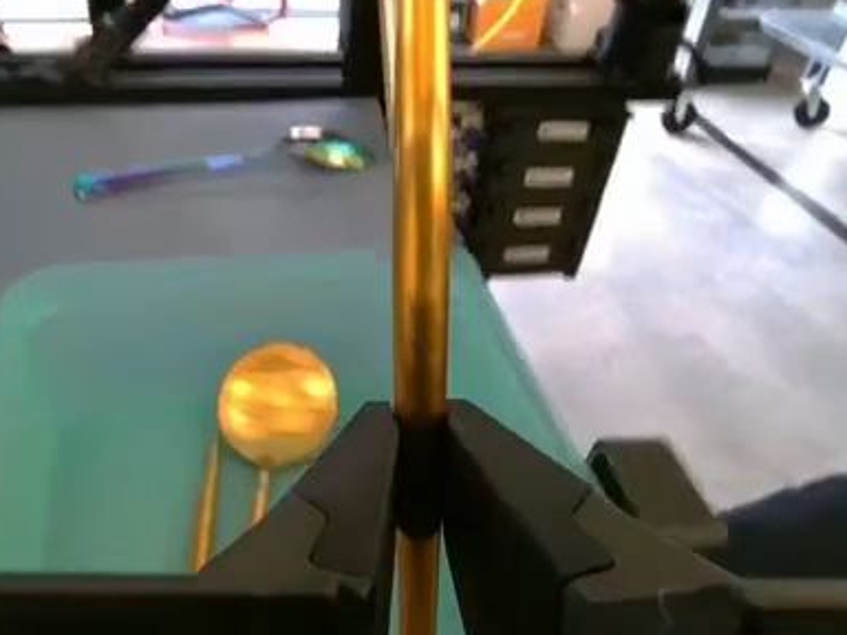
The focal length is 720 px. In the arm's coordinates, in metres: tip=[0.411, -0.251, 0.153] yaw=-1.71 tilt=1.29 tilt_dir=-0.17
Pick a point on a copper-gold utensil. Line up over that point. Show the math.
Copper-gold utensil: at (422, 166)
Going straight down, the gripper lands at: (412, 429)
Gap right in the picture ≈ -0.004 m
Gap up in the picture ≈ 0.008 m
Picture right, in the arm's axes = (cos(yaw), sin(yaw)) = (cos(-1.71), sin(-1.71)) = (-0.139, -0.990)
Picture up, in the arm's axes = (-sin(yaw), cos(yaw)) = (0.990, -0.139)
Move = gap right * picture right + gap up * picture up = -0.004 * (-0.139, -0.990) + 0.008 * (0.990, -0.139) = (0.008, 0.003) m
Goal = tip + move = (0.411, -0.251) + (0.008, 0.003) = (0.419, -0.248) m
Length of the move = sqrt(0.008^2 + 0.003^2) = 0.009 m
Already lined up (within 0.02 m)? 0.009 < 0.02, so yes
